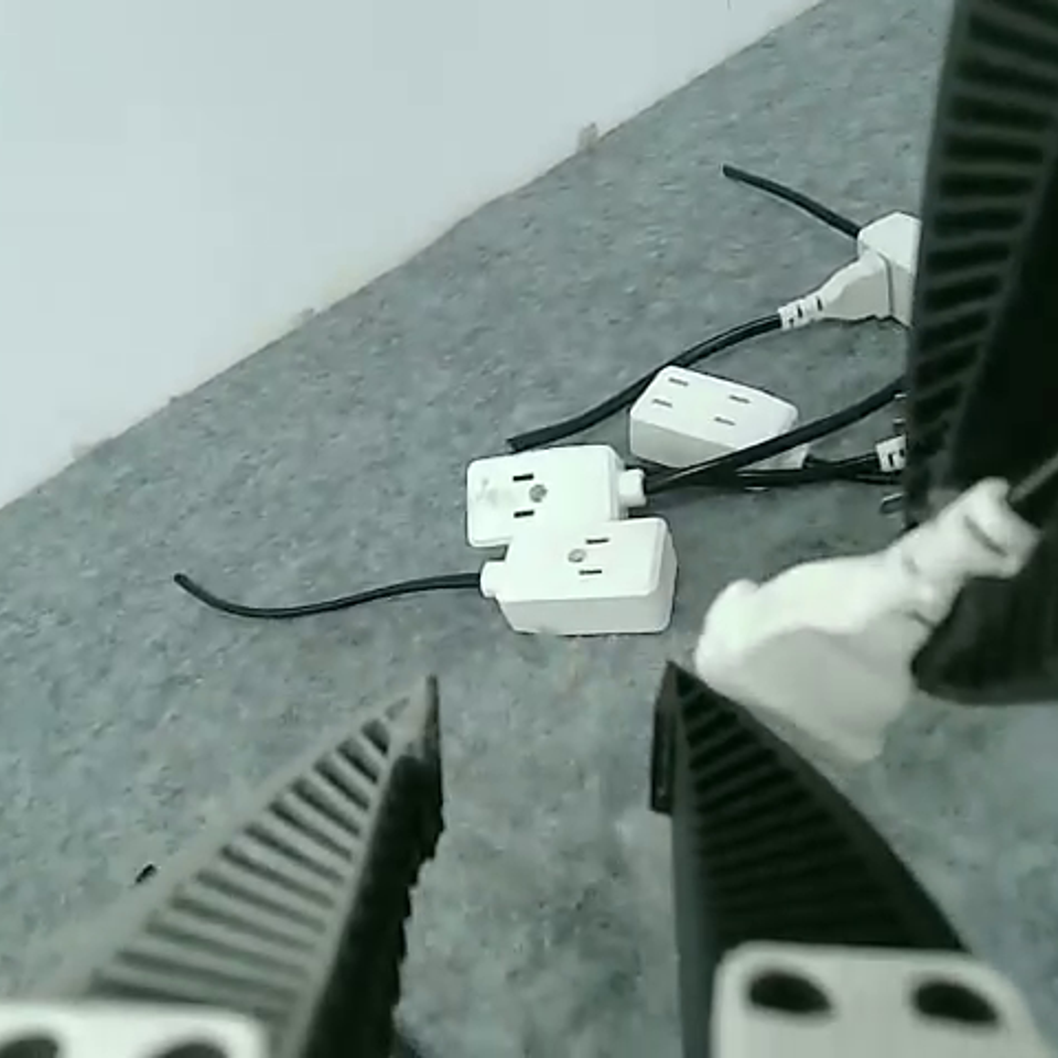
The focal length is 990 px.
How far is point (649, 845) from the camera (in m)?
0.235
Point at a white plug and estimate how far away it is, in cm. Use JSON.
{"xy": [571, 578], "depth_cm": 28.2}
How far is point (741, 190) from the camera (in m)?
0.451
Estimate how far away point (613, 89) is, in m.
0.528
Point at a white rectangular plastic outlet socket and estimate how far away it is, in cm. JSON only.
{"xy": [693, 417], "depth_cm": 31.3}
